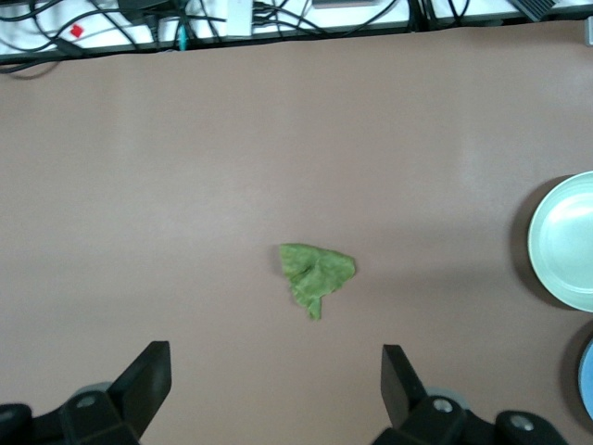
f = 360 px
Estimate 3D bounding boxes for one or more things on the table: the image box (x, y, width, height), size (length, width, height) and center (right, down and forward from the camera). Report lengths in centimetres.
1. green cloth: [280, 244, 76, 76], [10.4, 10.2, 1.7], [2.0, 7.0, 52.7] cm

